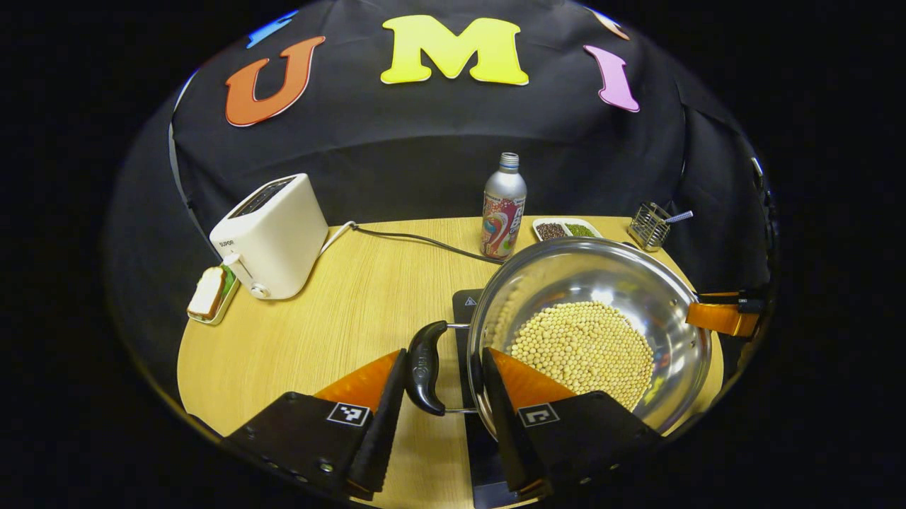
To drag the white toaster away from the drink bottle at [504, 208], should I pull it leftward in the picture?
Answer:
Yes
From the camera's view, to catch the drink bottle at [504, 208] before it topples sideways into the white toaster, put the support on its left or right side?
Answer:
Left
